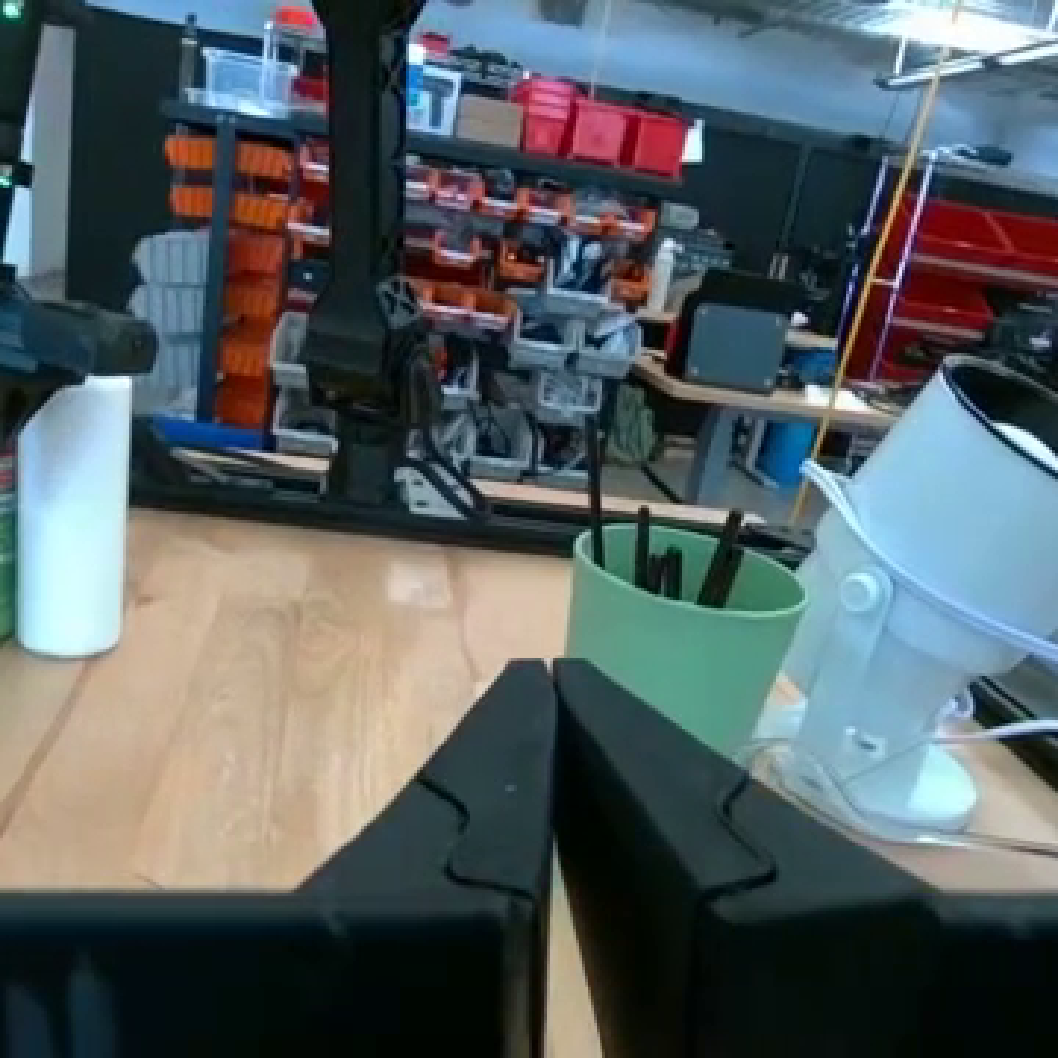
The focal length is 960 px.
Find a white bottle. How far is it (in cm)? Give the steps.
Pixel: (74, 506)
Opposite edges: (18, 512), (126, 515)
Span in the image = √((126 − 18)² + (515 − 512)²) = 108 px
Real span ≈ 4.7 cm
Distance = focal length × real span / span in the image = 960 × 4.7 / 108 = 41.8 cm
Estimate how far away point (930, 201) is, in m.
4.484
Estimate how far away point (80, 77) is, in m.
3.419
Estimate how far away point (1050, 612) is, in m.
0.388
